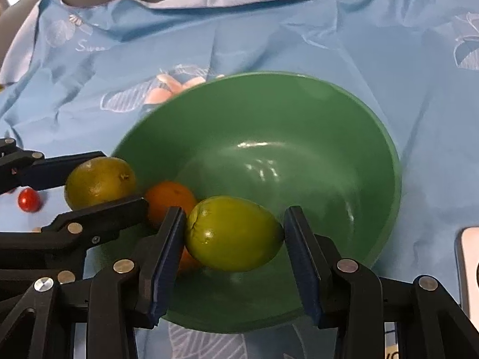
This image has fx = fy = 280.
Before I do anything, I need to know how wide the green fruit @ 232,234 is.
Answer:
It measures about 39 mm.
Find the depth of the green fruit @ 232,234.
Answer:
About 102 mm.
From the camera, how far is the red tomato?
Answer:
About 261 mm.
